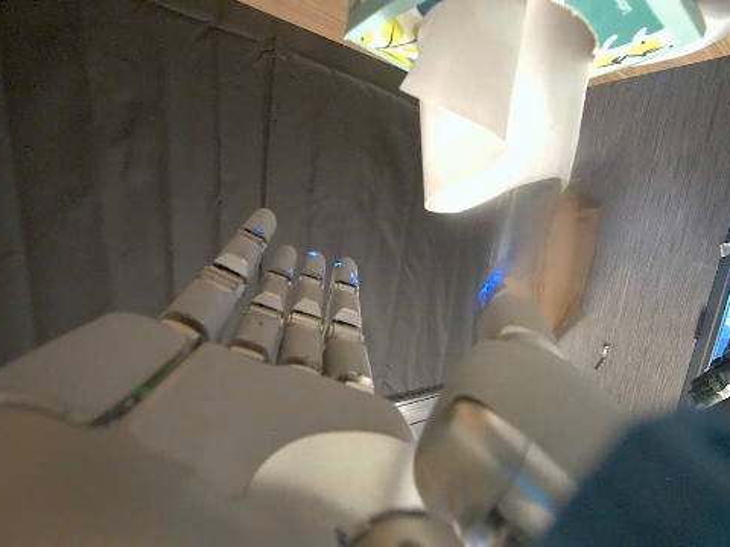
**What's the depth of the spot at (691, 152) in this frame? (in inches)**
That's 65.2 in.

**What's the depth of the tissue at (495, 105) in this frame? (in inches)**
That's 4.5 in.

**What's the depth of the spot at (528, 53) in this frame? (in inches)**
That's 4.7 in.

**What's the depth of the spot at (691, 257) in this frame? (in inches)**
That's 66.5 in.

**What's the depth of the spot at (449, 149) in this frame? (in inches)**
That's 5.2 in.

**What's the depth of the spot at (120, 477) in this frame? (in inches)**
That's 1.8 in.

